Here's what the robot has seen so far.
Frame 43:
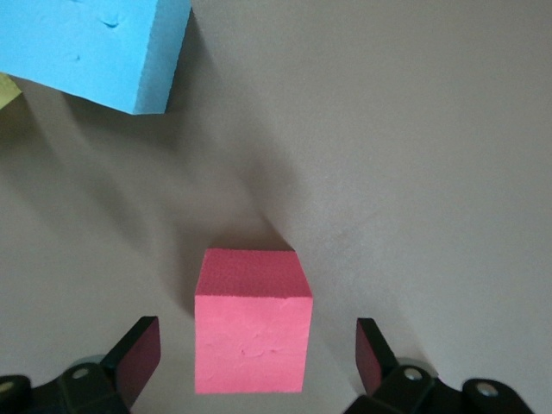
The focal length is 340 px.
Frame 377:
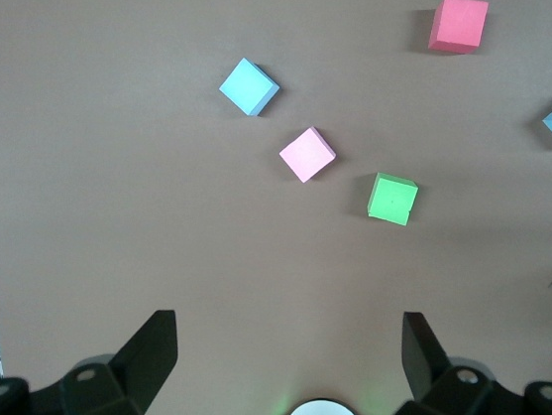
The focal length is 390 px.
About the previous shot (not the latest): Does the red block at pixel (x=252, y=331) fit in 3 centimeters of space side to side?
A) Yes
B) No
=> B) No
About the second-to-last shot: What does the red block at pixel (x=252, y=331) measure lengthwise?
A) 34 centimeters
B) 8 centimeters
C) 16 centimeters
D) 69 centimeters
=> B) 8 centimeters
